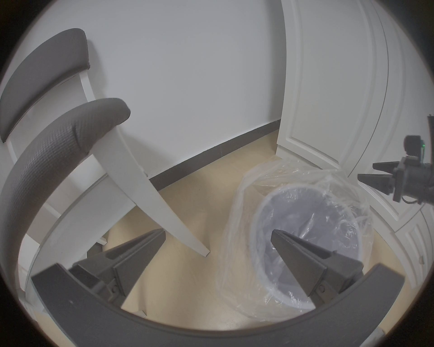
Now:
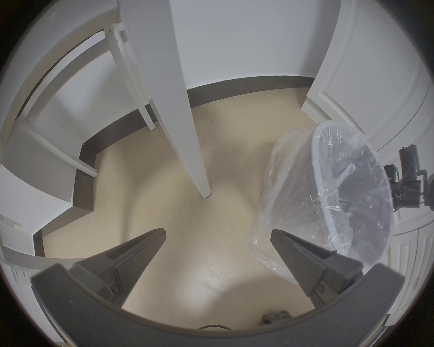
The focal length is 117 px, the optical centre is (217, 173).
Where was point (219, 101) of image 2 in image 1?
[203, 168]
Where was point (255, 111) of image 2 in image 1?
[235, 171]
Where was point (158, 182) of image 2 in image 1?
[162, 250]
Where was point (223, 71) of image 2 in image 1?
[202, 144]
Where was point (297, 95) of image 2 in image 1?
[270, 141]
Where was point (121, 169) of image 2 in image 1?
[128, 239]
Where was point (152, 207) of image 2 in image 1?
[160, 271]
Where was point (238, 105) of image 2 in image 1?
[220, 169]
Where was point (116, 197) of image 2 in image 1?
hidden
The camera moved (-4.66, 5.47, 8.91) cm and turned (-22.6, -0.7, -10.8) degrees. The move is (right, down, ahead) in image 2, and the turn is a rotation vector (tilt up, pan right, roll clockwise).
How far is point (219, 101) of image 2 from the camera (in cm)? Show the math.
Match in image 1: (203, 168)
Lens distortion: too large to triangulate
Depth by eye ≈ 51.2 cm
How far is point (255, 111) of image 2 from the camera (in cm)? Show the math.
Match in image 1: (235, 171)
Lens distortion: too large to triangulate
Depth by eye ≈ 48.2 cm
